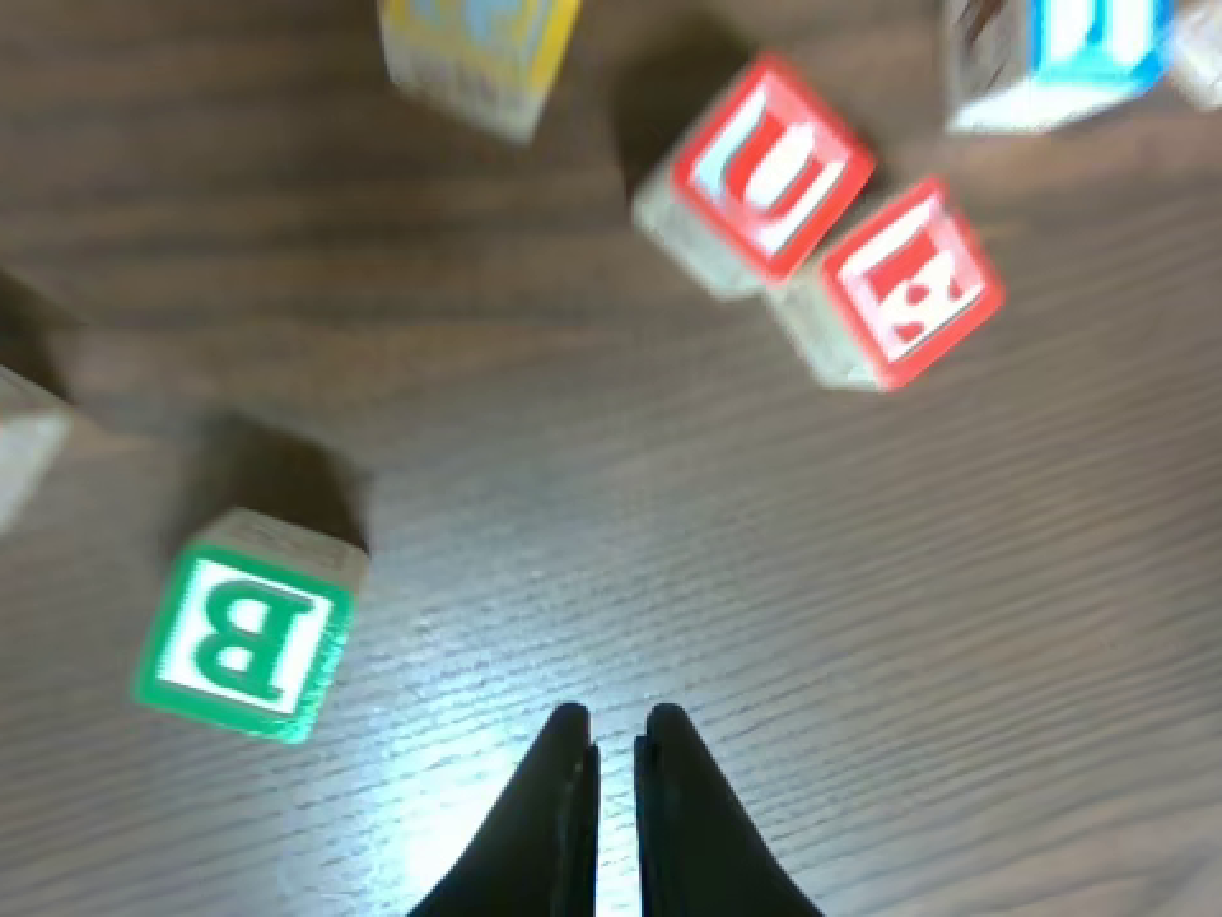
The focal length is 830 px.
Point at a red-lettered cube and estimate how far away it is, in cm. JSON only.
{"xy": [899, 291], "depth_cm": 15.8}
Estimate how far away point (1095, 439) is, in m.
0.207
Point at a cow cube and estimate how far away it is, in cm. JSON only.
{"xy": [469, 49], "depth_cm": 13.8}
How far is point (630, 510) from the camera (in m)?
0.184
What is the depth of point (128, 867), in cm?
17.1
